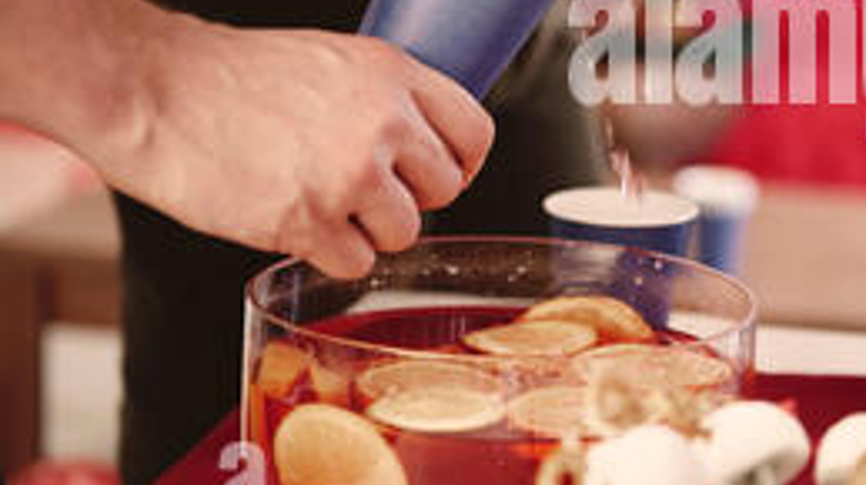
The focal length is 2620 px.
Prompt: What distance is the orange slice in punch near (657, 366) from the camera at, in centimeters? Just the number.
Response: 111.4

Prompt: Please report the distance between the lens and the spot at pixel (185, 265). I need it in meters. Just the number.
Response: 1.529

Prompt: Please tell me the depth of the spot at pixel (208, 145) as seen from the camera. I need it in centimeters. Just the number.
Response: 107.5

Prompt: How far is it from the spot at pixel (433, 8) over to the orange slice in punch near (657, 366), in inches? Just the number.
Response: 7.3

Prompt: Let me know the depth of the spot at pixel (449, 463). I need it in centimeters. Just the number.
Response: 105.2

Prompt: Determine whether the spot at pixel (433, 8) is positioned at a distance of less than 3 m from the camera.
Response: Yes

